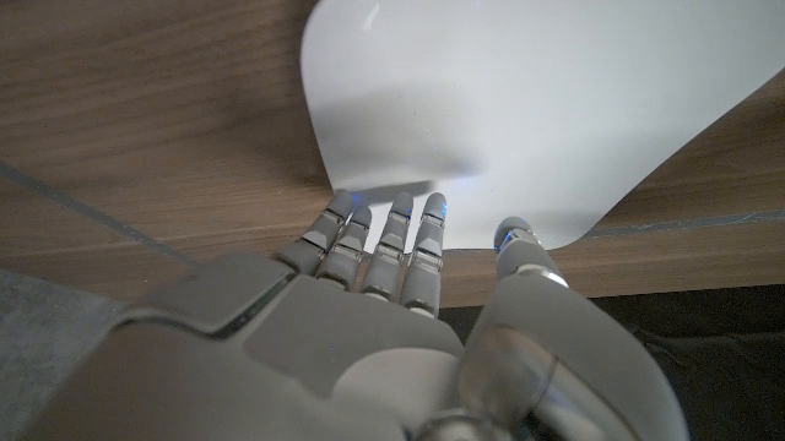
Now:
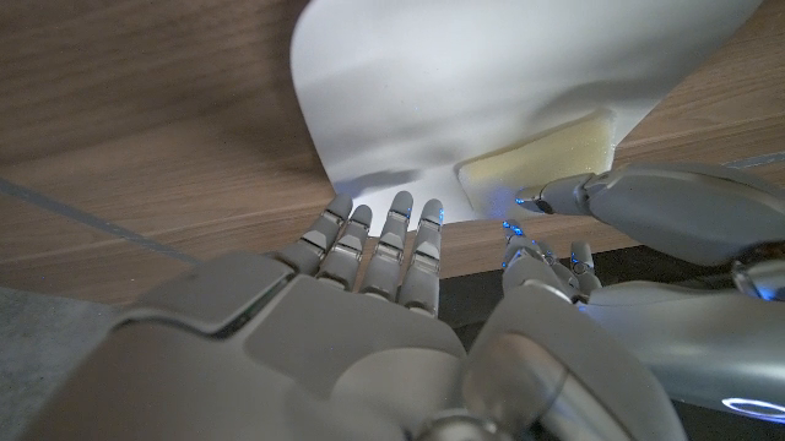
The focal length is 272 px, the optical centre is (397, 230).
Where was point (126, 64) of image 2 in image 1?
[145, 85]
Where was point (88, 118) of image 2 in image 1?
[111, 131]
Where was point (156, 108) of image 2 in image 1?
[170, 125]
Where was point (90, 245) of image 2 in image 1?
[108, 245]
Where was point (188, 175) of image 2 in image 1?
[198, 188]
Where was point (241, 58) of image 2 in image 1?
[248, 84]
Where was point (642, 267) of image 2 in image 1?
[665, 315]
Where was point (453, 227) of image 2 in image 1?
[458, 256]
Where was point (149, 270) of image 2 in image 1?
[160, 272]
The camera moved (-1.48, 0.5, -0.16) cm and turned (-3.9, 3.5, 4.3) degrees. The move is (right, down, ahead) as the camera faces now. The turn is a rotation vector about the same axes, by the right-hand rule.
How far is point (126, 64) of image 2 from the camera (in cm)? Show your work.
Match in image 1: (145, 85)
Lens distortion: small, but non-square pixels can throw off triangulation
Estimated depth ≈ 12.9 cm
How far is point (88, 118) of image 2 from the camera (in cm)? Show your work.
Match in image 1: (111, 131)
Lens distortion: small, but non-square pixels can throw off triangulation
Estimated depth ≈ 15.0 cm
